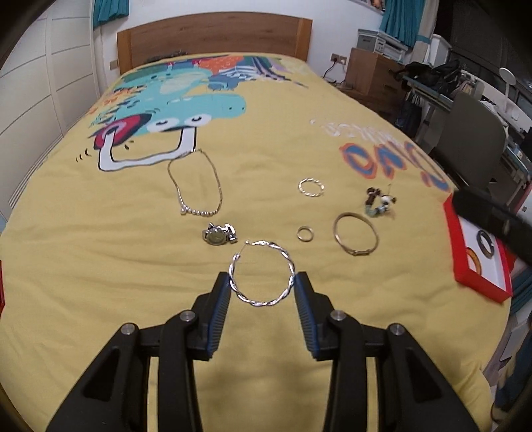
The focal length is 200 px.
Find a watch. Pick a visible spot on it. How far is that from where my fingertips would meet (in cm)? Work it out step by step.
Where the fingertips would meet: at (262, 276), depth ~ 13.1 cm
Watch: at (216, 234), depth ~ 23.7 cm
Forward = object depth - fingertip depth = 23.7 - 13.1 = 10.6 cm
Right of the fingertips ~ -5.4 cm
Down from the fingertips ~ -2.2 cm
Total distance = sqrt(forward**2 + right**2 + down**2) = sqrt(10.6**2 + (-5.4)**2 + (-2.2)**2) = 12.1 cm
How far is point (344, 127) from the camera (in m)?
0.477
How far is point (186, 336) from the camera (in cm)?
6.8
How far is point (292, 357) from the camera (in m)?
0.159
